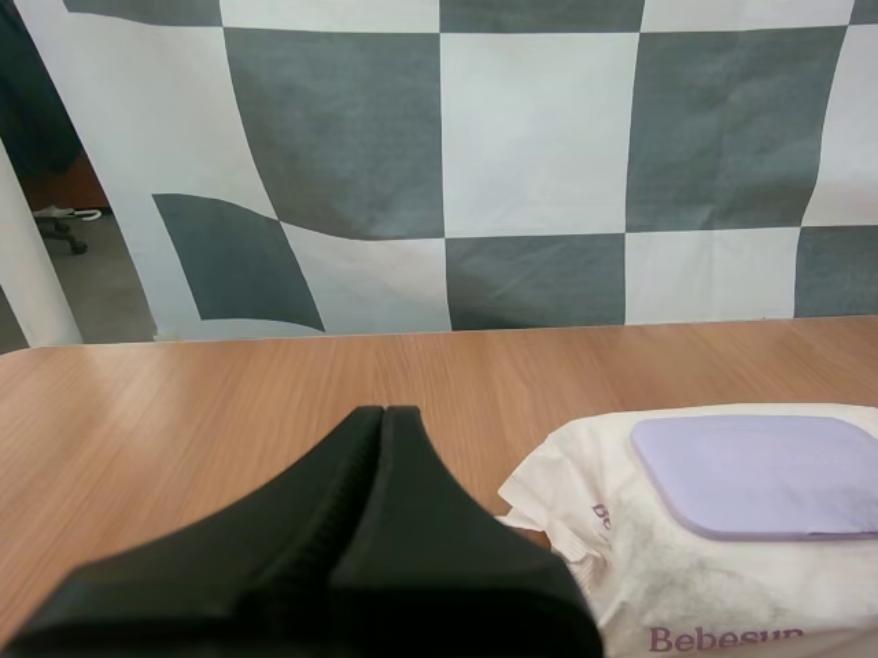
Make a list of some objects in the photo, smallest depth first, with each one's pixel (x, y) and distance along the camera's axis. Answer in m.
1. white wet wipes pack: [652, 586]; 0.179 m
2. checkered cloth: [264, 166]; 0.420 m

